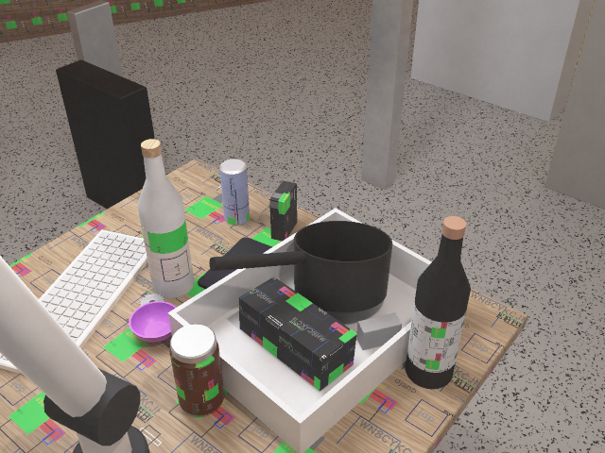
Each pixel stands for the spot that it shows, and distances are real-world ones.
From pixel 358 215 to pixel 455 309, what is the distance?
1781 mm

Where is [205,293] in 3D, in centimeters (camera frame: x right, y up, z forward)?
(-16.1, -11.1, 111.1)

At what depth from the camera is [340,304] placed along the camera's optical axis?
110.6cm

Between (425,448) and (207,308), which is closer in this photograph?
(425,448)

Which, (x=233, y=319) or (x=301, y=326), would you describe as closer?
(x=301, y=326)

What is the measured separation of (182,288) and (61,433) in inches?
12.81

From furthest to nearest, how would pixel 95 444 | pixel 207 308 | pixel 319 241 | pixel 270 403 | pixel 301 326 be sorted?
pixel 319 241 → pixel 207 308 → pixel 301 326 → pixel 270 403 → pixel 95 444

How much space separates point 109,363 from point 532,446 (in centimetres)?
129.5

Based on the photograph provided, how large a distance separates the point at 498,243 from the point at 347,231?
1.50m

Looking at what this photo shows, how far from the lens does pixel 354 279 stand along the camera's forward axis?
1087 millimetres

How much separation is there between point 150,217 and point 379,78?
66.01 inches

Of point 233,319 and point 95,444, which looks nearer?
point 95,444

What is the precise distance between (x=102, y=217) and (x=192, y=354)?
57.6 cm

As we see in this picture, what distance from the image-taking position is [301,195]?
282.4cm

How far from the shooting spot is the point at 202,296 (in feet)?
3.63

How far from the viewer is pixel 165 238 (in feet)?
3.69

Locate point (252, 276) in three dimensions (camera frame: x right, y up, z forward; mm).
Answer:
(-88, -90, 1185)

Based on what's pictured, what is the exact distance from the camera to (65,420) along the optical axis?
82.1 cm

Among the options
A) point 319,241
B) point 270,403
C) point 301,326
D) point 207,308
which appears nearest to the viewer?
point 270,403

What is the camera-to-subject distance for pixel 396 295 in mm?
1208

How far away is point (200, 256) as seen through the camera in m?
1.30

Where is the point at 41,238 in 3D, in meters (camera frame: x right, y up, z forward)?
(-1.019, -0.046, 2.601)

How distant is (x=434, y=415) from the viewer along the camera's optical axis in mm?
1008
